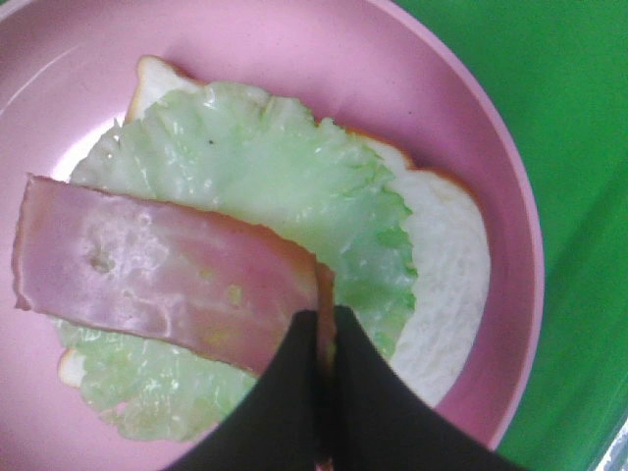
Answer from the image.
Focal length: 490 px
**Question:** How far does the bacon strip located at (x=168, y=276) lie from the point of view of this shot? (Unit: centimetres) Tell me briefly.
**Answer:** Approximately 13.8 centimetres.

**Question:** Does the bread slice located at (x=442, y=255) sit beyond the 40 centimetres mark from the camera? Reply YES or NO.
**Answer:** NO.

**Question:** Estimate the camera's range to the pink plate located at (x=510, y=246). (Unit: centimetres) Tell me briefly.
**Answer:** It's 17.0 centimetres away.

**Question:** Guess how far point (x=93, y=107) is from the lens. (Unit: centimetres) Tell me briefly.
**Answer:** Depth: 16.1 centimetres.

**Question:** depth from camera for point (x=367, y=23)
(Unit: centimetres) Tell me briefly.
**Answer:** Somewhere near 15.4 centimetres.

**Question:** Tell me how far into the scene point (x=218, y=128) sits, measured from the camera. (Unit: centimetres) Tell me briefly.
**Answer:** Point (x=218, y=128) sits about 15.2 centimetres away.

